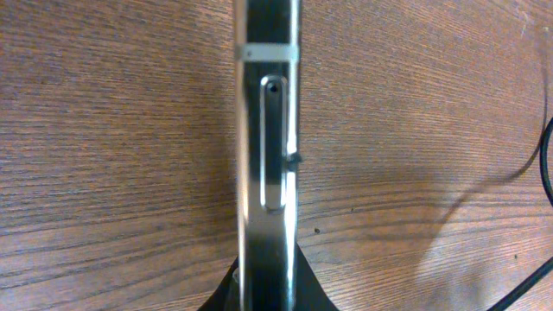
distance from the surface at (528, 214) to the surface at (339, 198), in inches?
about 8.7 in

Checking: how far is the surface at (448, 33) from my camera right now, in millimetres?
about 184 mm

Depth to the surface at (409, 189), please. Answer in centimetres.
about 17.7 cm

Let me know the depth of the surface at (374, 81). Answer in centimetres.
about 15.7 cm

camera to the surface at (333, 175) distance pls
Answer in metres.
about 0.149 m

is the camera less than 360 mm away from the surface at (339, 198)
yes

